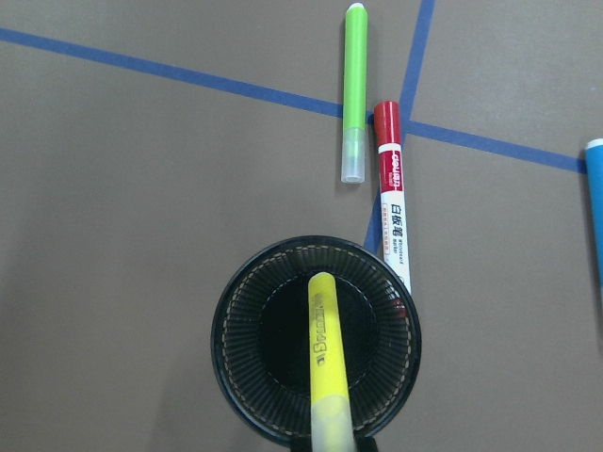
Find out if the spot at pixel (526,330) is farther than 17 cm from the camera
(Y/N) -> Y
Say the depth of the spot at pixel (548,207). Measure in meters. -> about 0.291 m
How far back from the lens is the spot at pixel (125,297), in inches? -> about 11.5 in
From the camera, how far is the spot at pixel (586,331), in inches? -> about 10.8 in
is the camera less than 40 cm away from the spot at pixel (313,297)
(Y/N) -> Y
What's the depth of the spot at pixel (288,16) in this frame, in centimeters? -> about 32.9 cm
